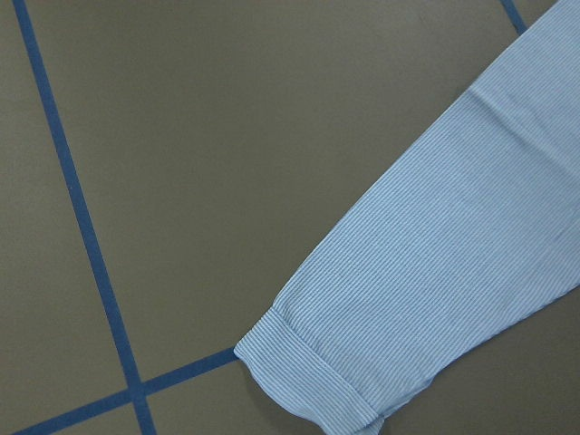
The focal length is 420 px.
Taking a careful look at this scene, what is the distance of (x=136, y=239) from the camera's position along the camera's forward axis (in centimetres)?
31.5

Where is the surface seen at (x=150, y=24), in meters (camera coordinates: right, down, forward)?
(-0.117, -0.164, 0.353)

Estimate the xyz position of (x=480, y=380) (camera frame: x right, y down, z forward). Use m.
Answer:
(0.137, 0.115, 0.302)

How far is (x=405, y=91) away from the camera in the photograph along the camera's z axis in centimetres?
34.8

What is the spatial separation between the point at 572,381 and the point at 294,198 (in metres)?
0.244

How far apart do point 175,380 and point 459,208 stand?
24.6 centimetres

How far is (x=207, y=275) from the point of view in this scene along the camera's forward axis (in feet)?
1.022

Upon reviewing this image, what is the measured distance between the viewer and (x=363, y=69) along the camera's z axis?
351mm

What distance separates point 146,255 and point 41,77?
17.2cm

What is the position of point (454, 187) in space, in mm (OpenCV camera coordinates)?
(128, -26, 330)

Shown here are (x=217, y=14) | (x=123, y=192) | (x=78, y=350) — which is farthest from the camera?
(x=217, y=14)

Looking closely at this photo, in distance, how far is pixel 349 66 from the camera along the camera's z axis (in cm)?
35.1

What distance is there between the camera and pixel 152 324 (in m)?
0.303

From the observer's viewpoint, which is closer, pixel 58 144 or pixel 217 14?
pixel 58 144

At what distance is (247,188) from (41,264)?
0.528 ft

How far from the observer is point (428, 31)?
0.361 m

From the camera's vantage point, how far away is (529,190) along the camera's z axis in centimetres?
33.3

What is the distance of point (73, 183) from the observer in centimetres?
32.2

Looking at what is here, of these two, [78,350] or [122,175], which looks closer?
[78,350]

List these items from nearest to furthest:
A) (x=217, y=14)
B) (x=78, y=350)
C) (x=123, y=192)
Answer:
(x=78, y=350) < (x=123, y=192) < (x=217, y=14)

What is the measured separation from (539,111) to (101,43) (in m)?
0.366

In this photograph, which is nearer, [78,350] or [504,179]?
[78,350]

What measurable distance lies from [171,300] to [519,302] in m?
0.257
